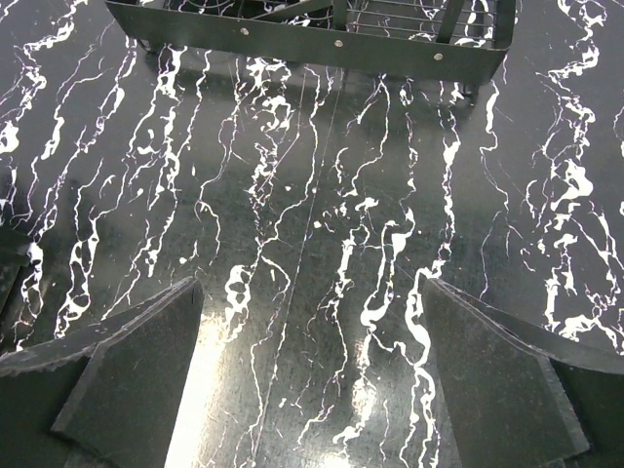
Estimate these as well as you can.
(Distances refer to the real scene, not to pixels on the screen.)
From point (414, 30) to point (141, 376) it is 45.4 cm.
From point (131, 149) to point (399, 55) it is 29.4 cm.
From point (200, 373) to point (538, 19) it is 51.8 cm.
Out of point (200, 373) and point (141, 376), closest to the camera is point (141, 376).
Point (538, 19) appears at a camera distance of 42.4 cm.
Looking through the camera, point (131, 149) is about 40.9 cm away.
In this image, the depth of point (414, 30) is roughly 42.7 cm.
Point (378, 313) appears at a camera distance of 34.9 cm.
